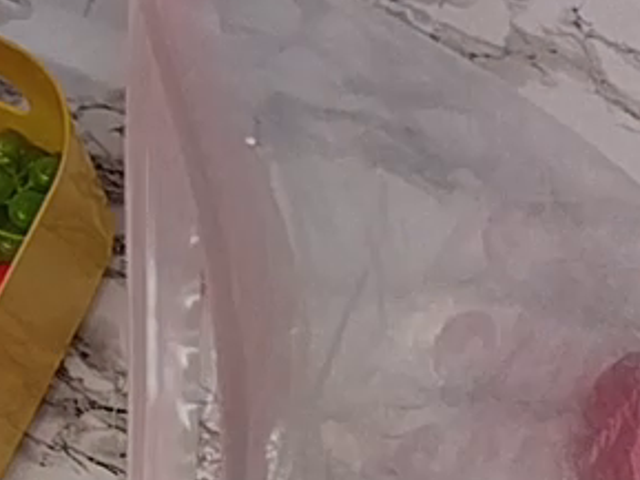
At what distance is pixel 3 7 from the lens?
0.443m

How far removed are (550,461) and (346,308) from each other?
12.4 centimetres

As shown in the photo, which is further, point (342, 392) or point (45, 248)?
point (342, 392)

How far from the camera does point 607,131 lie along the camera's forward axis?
401 millimetres

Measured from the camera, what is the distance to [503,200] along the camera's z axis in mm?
389

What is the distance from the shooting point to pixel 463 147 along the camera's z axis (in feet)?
1.305

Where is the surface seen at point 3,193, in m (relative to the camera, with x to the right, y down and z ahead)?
(-0.152, -0.022, 0.346)

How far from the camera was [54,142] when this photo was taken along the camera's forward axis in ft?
1.185

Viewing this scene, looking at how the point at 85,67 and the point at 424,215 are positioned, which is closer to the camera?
the point at 424,215

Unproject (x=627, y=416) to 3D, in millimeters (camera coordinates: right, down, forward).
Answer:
(151, 85, 345)

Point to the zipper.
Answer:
(156,257)

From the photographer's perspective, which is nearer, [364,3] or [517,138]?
[517,138]

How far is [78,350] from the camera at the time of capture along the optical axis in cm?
36.9

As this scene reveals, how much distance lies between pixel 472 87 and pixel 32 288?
256 millimetres

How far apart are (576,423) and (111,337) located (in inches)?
9.17

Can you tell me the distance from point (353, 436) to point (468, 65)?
211 mm

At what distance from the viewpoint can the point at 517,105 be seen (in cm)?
40.7

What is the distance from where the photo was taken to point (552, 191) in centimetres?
38.9

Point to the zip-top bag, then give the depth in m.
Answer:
(439, 304), 0.371 m
